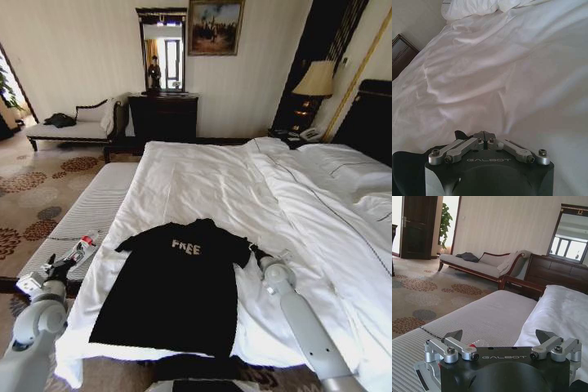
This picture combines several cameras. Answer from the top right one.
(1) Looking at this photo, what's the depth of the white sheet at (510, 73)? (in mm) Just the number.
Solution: 279
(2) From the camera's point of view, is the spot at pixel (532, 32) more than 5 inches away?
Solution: Yes
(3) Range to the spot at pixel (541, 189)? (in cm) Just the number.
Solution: 9.7
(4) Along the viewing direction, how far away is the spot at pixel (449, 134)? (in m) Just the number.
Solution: 0.320
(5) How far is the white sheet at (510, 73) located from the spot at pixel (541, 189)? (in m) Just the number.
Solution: 0.206
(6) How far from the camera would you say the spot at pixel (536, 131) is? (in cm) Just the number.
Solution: 18.5
